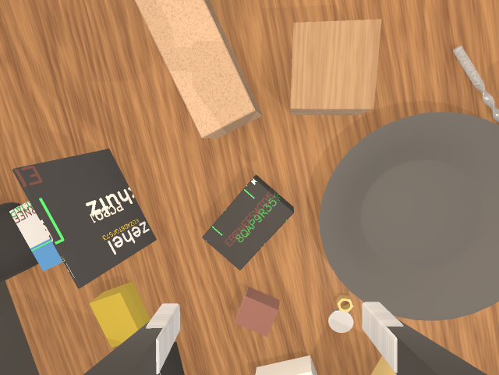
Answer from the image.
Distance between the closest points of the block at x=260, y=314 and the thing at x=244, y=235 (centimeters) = 2.6 cm
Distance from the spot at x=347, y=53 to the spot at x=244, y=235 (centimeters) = 16.1 cm
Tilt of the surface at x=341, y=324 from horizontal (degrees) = 0 degrees
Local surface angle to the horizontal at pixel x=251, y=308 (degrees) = 0 degrees
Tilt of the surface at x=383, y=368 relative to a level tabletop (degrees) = 90 degrees
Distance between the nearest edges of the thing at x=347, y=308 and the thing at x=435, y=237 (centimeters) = 1.9 cm
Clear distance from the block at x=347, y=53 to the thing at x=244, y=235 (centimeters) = 6.1 cm
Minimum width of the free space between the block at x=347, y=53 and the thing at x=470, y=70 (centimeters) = 6.8 cm
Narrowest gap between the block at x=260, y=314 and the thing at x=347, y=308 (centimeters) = 5.3 cm
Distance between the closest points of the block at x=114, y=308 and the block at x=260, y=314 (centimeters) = 9.5 cm
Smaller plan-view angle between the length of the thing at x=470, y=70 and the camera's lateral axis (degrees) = 56 degrees
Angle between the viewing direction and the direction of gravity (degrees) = 13 degrees
